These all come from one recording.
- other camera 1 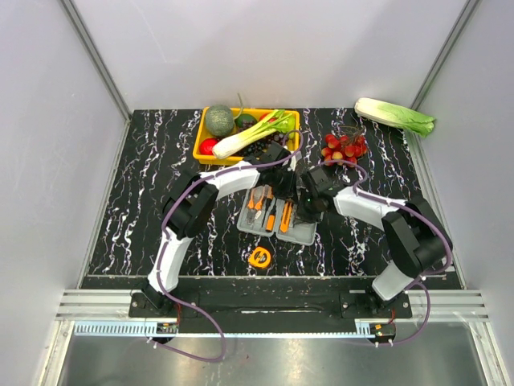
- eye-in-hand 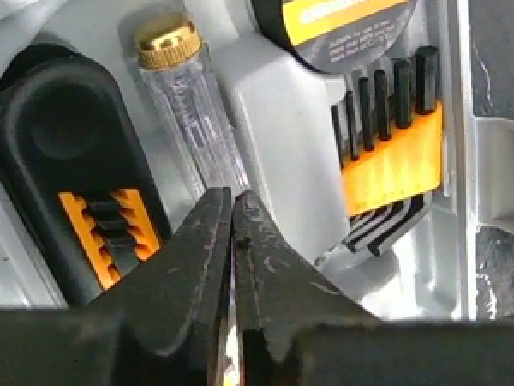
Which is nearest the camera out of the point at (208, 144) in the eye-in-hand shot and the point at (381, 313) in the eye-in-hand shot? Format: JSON {"estimate": "point at (208, 144) in the eye-in-hand shot"}
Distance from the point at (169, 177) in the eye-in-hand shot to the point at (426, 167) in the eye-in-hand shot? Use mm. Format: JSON {"estimate_mm": 79}
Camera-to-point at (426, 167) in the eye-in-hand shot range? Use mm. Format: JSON {"estimate_mm": 191}
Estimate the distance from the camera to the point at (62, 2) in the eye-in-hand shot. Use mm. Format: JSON {"estimate_mm": 113}
